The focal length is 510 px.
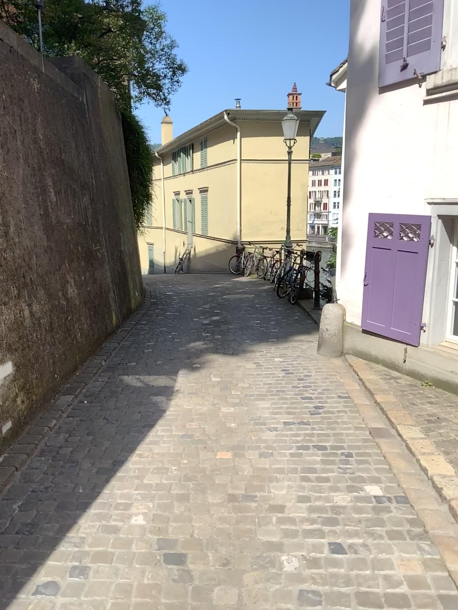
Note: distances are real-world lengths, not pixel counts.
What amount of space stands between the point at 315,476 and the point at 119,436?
1372 mm

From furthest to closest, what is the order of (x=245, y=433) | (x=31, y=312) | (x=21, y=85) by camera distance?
(x=21, y=85), (x=31, y=312), (x=245, y=433)

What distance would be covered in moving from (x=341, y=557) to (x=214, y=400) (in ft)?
6.97

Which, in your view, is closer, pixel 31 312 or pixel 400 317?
pixel 31 312

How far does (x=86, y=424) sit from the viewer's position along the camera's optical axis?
12.1ft

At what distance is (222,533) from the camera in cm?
234

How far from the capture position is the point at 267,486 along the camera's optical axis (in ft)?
9.10

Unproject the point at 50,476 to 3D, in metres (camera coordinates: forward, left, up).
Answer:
(2.91, 1.03, -0.99)

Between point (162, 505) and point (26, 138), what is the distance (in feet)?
10.7

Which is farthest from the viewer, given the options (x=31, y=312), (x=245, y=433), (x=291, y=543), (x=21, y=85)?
(x=21, y=85)

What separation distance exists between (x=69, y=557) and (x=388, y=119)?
4.30 meters

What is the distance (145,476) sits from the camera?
2.89m

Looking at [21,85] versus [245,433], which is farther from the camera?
[21,85]

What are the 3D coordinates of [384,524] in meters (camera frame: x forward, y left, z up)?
(2.43, -0.74, -1.06)

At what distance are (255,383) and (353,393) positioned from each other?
89 cm

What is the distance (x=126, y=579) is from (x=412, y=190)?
12.2ft

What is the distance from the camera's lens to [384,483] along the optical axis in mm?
2789

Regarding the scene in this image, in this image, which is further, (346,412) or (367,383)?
(367,383)

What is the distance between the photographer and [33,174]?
433cm

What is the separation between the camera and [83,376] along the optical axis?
476 cm

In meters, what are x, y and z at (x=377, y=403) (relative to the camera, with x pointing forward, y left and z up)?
(4.02, -1.16, -0.79)

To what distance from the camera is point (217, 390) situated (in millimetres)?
4438

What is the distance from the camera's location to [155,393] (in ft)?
14.3
